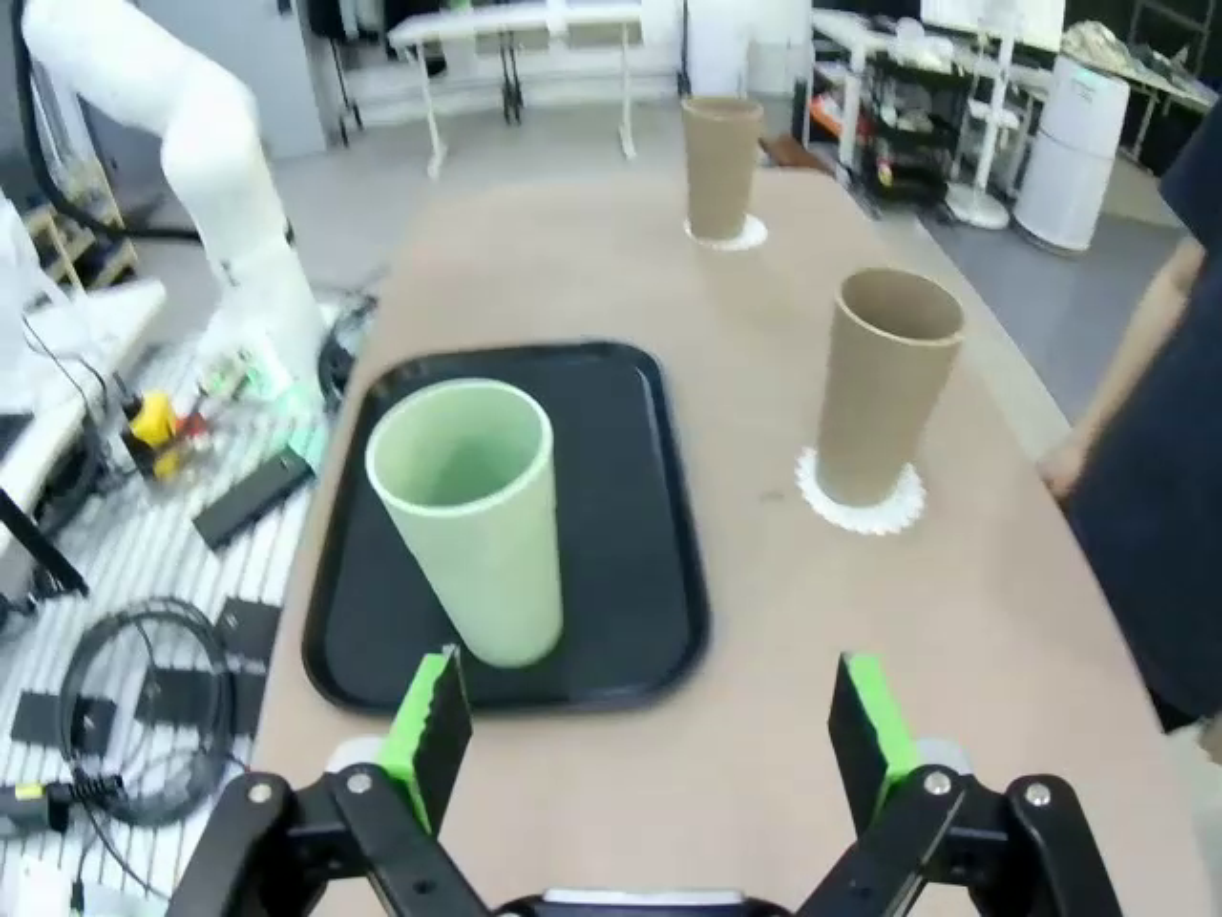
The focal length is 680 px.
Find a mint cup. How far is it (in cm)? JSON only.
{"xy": [461, 467], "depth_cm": 36.4}
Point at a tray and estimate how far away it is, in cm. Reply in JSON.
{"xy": [634, 639], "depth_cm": 41.3}
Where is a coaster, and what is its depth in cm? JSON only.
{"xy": [888, 516], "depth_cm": 47.5}
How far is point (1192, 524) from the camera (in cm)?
44.5
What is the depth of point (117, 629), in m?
0.563
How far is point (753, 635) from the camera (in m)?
0.417
